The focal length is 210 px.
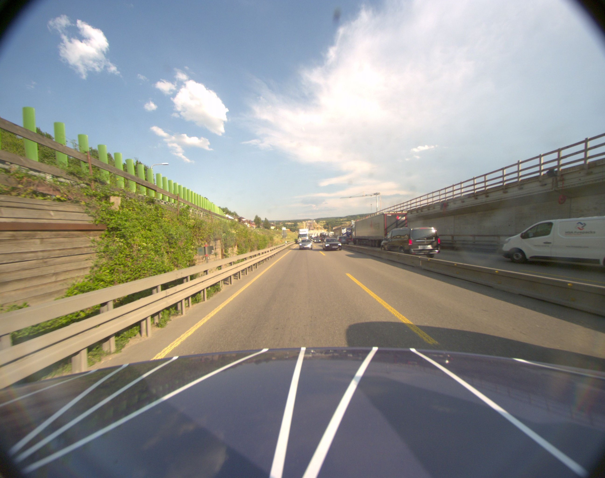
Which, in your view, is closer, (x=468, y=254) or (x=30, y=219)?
(x=30, y=219)

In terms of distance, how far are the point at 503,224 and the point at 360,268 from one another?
50.1 ft

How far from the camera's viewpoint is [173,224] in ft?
22.4

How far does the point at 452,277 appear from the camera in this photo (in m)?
7.27

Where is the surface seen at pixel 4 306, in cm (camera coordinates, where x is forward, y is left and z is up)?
(271, 382, -82)

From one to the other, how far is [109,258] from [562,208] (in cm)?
2222

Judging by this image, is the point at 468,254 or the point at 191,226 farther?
the point at 468,254

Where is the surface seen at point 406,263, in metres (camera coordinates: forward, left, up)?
(10.63, -5.14, -1.13)

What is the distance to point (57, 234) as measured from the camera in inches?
130

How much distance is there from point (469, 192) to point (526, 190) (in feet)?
16.5

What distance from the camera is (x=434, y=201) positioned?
24.8 m

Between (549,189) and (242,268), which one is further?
(549,189)

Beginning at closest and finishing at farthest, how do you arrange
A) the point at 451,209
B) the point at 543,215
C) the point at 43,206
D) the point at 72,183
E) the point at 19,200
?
1. the point at 19,200
2. the point at 43,206
3. the point at 72,183
4. the point at 543,215
5. the point at 451,209

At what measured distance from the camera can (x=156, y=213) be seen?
5.90 m

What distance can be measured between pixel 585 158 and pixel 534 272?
15998 mm

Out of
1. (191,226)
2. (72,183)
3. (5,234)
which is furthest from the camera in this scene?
(191,226)

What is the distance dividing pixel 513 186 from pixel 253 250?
19.8 m

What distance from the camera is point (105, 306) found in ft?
9.35

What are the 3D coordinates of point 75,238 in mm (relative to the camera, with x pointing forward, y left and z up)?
(3549, 3817, 47)

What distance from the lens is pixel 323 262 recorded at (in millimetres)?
13781

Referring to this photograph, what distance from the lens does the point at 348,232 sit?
2045 inches

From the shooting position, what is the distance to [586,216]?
40.1 ft

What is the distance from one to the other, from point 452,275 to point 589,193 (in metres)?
12.1
